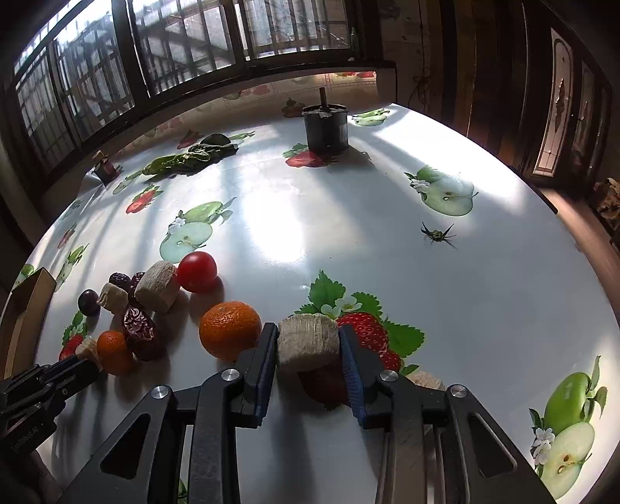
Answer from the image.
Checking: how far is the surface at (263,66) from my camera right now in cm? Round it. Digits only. 82
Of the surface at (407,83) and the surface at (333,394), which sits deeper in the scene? surface at (407,83)
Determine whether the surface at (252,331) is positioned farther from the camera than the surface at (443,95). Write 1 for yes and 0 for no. 0
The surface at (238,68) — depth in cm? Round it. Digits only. 88
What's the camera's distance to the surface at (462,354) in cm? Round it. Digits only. 11
